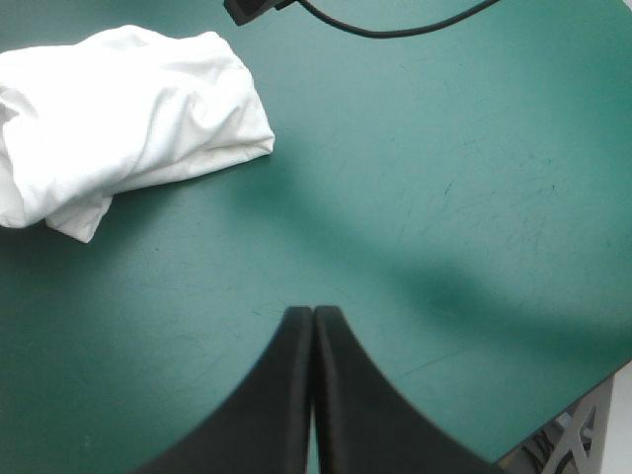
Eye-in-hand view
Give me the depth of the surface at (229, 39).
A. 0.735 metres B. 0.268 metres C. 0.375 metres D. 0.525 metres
D
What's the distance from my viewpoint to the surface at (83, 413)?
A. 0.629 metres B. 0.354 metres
B
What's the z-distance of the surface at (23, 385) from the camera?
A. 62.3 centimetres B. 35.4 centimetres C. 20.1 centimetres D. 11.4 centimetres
B
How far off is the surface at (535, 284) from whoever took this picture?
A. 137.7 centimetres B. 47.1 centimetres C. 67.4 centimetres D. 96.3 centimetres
B
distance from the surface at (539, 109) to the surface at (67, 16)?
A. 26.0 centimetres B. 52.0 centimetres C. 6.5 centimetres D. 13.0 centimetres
B
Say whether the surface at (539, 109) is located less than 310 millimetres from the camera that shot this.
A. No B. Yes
A
